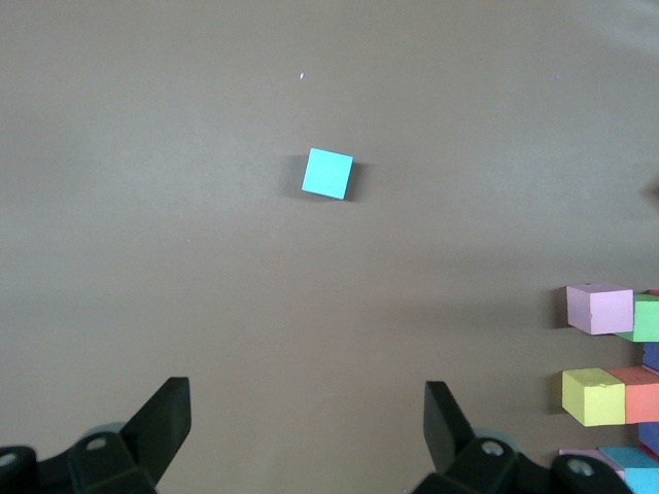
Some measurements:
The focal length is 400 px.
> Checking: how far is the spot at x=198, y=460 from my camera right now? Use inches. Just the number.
26.1
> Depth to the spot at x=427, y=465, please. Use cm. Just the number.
65.5
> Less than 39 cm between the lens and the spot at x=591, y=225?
no
